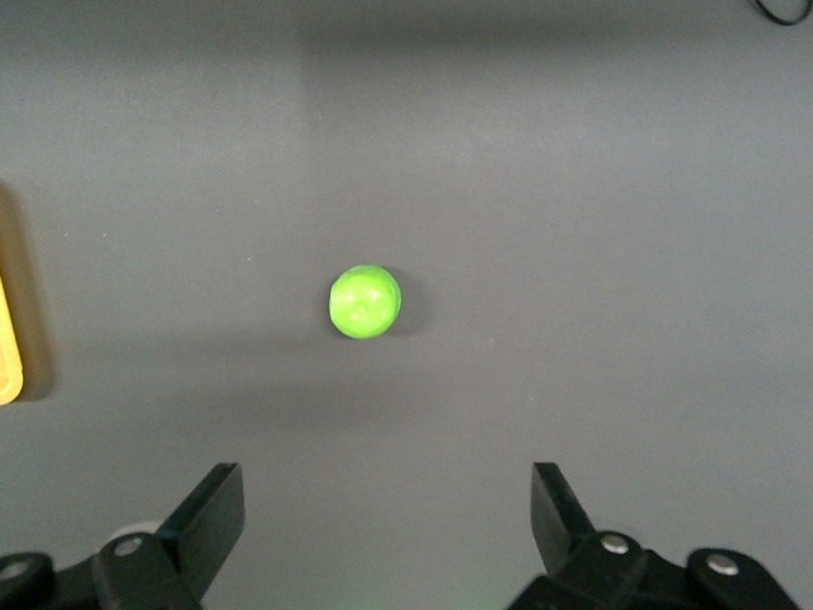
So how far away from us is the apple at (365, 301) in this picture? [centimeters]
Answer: 49 cm
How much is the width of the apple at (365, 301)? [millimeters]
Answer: 76 mm
